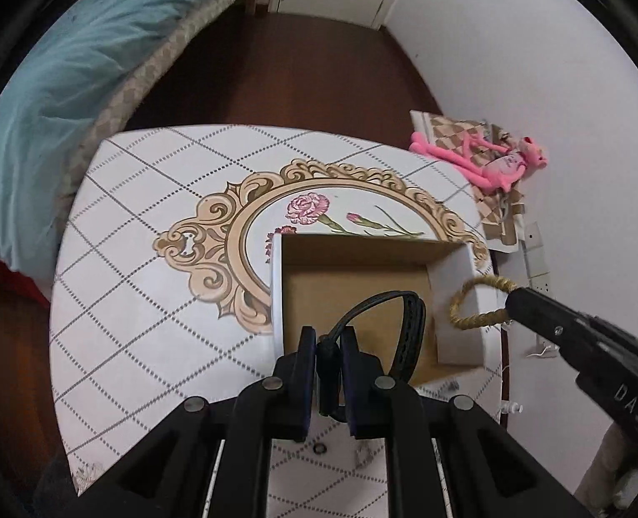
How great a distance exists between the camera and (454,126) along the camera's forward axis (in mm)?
741

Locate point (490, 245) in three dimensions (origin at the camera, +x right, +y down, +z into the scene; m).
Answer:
(0.530, -0.046, 0.665)

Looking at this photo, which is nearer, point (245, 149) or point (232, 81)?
point (245, 149)

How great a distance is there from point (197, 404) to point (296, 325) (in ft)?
0.54

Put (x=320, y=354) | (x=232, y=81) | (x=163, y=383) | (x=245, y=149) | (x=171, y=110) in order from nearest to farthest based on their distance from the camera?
(x=320, y=354) < (x=163, y=383) < (x=245, y=149) < (x=171, y=110) < (x=232, y=81)

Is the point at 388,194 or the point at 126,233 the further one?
the point at 388,194

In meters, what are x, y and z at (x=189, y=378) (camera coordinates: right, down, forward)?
(-0.118, 0.107, 0.192)

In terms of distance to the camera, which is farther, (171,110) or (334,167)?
(171,110)

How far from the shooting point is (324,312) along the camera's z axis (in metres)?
0.24

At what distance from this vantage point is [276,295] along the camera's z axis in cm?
16.3

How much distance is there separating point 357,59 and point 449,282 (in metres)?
1.57

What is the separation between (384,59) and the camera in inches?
50.71

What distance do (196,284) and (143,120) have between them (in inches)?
39.73

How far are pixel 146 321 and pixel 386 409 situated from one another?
226 millimetres

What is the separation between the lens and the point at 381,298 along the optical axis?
151mm

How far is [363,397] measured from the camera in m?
0.07

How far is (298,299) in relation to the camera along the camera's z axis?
9.30 inches

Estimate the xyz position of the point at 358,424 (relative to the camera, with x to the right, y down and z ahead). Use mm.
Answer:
(11, 49, 63)

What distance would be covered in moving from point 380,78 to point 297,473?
164.0 centimetres

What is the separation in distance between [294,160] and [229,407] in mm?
272

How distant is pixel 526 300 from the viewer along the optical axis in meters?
0.11

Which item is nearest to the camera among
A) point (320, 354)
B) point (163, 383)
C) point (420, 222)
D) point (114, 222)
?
point (320, 354)

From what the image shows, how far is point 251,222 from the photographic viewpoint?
9.90 inches
